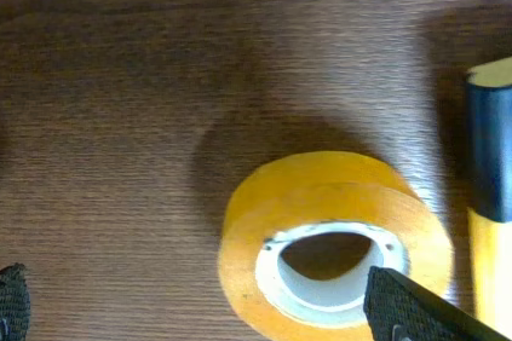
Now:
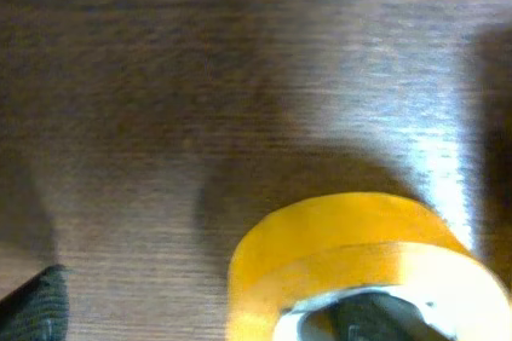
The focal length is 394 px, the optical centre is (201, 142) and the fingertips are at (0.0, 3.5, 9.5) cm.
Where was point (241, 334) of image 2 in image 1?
[230, 260]
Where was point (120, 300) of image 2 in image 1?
[142, 258]
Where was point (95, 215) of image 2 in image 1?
[119, 184]
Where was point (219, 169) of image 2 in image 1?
[220, 140]
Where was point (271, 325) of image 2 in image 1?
[255, 252]
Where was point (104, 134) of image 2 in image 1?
[127, 114]
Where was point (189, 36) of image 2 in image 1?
[192, 31]
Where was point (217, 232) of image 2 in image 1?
[220, 194]
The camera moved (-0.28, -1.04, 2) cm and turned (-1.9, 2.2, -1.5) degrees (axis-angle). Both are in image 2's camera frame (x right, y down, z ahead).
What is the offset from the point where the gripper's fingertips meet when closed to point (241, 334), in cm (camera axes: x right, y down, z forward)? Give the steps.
Same point in image 1: (230, 260)
Lens distortion: small
Corrected for the turn = (230, 260) rotated by (1.9, -2.2, 1.5) degrees = (212, 246)
Shift in y = 246 - 334 = -88 px
Pixels from centre = 246 - 142 = 104 px
Depth = (focal length · move down - pixels from centre · move ahead) / shift = (394 · (-1.04) - 104 · 2) / (-88) = (-409.76 - 208) / (-88) = -617.76 / (-88) = 7.0 cm
Right of the camera = (x - centre x) · depth / focal length = (241 - 201) · 7.0 / 394 = 0.7 cm
Down from the camera = (y - centre y) · depth / focal length = (334 - 142) · 7.0 / 394 = 3.4 cm
Offset = (right, down, depth) - fingertips = (0.7, 3.4, 7.0) - (0.0, 3.5, 9.5) = (0.7, -0.1, -2.5) cm
Would the fingertips close on that exact spot? maybe
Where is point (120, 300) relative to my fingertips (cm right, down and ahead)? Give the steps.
Same point in image 1: (142, 258)
Lens distortion: small
Corrected for the turn = (142, 258) rotated by (1.9, -2.2, 1.5) degrees = (124, 243)
Shift in y = 243 - 300 = -57 px
Pixels from centre = 243 - 142 = 101 px
Depth = (focal length · move down - pixels from centre · move ahead) / shift = (394 · (-1.04) - 101 · 2) / (-57) = (-409.76 - 202) / (-57) = -611.76 / (-57) = 10.7 cm
Right of the camera = (x - centre x) · depth / focal length = (120 - 201) · 10.7 / 394 = -2.2 cm
Down from the camera = (y - centre y) · depth / focal length = (300 - 142) · 10.7 / 394 = 4.3 cm
Offset = (right, down, depth) - fingertips = (-2.2, 4.3, 10.7) - (0.0, 3.5, 9.5) = (-2.2, 0.8, 1.2) cm
Would the fingertips close on that exact spot? maybe
